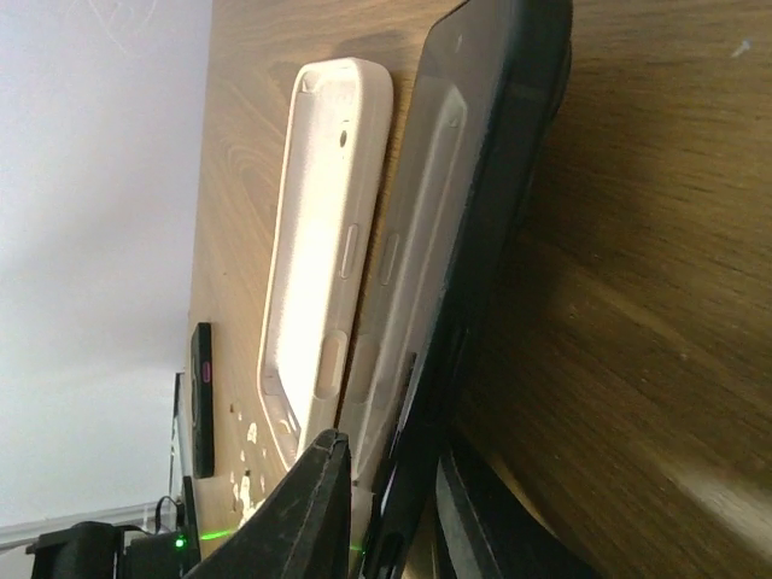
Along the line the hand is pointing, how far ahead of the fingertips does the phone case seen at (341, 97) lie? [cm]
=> 11.2
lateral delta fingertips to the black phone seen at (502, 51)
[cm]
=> right: 1.4
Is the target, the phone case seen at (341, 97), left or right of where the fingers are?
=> left
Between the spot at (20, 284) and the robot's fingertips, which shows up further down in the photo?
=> the robot's fingertips
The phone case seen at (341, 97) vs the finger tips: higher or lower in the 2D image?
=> higher
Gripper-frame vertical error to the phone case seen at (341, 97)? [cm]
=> up: 6.0
